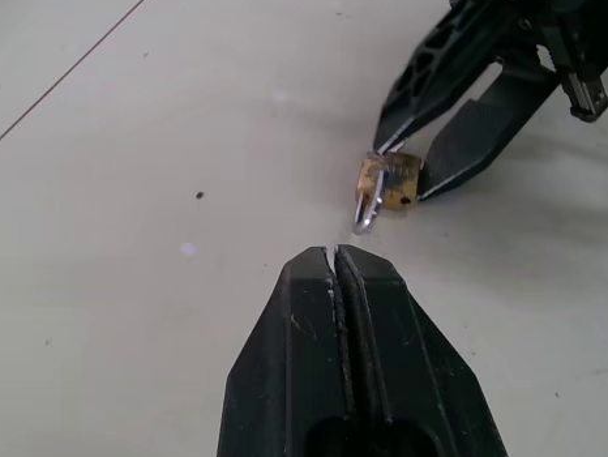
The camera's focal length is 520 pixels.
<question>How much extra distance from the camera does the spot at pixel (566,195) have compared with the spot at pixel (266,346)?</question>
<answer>5.7 in, approximately.</answer>
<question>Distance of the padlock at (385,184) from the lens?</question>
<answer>It's 7.9 in away.</answer>
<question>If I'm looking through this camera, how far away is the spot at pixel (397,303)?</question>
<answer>Looks like 2.9 in.</answer>
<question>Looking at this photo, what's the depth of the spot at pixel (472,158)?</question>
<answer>7.8 in.</answer>
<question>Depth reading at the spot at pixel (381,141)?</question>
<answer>Somewhere near 7.8 in.</answer>
